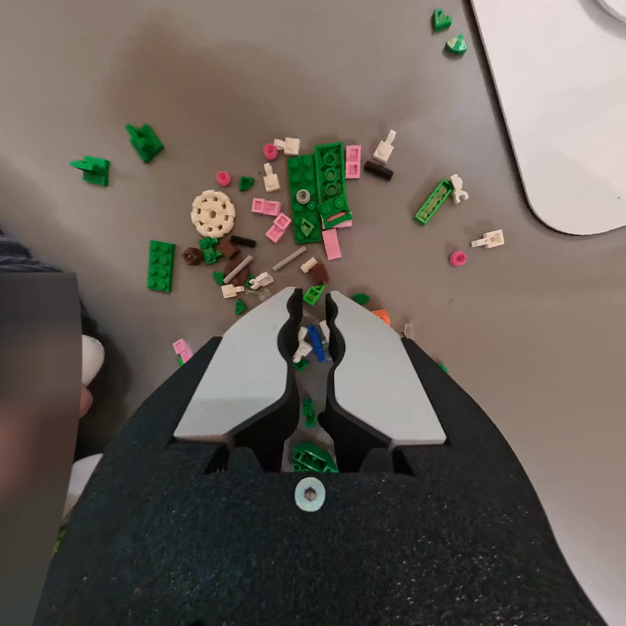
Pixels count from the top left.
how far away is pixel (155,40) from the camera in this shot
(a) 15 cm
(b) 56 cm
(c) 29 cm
a
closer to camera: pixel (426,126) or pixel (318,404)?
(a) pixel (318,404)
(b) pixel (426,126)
b
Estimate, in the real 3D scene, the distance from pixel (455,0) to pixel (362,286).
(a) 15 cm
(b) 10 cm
a
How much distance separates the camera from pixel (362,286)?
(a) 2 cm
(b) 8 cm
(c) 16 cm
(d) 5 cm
c
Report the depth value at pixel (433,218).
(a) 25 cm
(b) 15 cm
b
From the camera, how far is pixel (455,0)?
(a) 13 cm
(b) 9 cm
a
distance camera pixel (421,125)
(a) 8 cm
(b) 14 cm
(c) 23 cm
b
